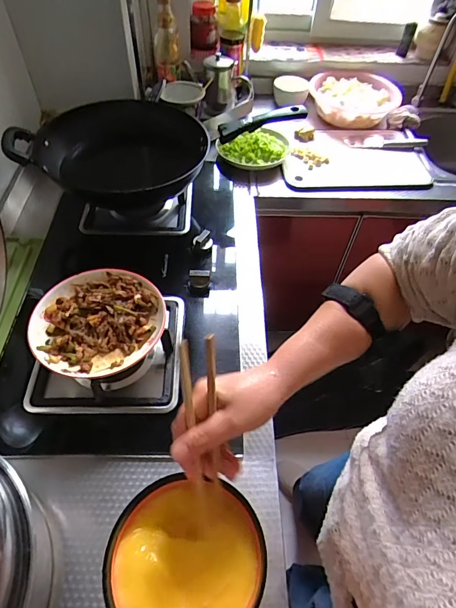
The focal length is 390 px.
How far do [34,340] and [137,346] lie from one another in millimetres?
156

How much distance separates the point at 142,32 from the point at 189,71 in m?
0.164

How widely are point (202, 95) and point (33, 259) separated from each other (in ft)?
2.058

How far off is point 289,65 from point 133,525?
4.394ft

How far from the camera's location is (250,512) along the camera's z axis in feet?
1.202

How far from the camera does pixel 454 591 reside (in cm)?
22.6

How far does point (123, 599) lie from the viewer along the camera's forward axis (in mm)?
333

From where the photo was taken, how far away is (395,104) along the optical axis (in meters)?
1.159

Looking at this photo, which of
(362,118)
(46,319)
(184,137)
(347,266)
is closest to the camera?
(46,319)

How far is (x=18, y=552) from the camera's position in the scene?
35.1cm

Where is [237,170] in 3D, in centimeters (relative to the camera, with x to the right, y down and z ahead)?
(2.5, -34.7, 101.1)

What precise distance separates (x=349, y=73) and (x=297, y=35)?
21.7 cm

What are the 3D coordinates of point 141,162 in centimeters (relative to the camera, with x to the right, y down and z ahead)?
(-20.3, -33.2, 90.8)

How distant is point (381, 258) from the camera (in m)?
0.436

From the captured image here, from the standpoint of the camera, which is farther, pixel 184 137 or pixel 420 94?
pixel 420 94

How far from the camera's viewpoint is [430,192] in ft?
3.294

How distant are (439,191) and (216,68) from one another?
2.252 ft

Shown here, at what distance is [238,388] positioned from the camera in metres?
0.356

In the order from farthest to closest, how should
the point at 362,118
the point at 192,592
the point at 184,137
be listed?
the point at 362,118 > the point at 184,137 > the point at 192,592

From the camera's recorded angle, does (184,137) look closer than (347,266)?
Yes

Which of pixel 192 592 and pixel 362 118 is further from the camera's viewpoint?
pixel 362 118

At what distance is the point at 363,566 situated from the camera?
32.6 centimetres

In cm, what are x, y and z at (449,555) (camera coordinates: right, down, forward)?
(13.7, 15.6, 24.0)
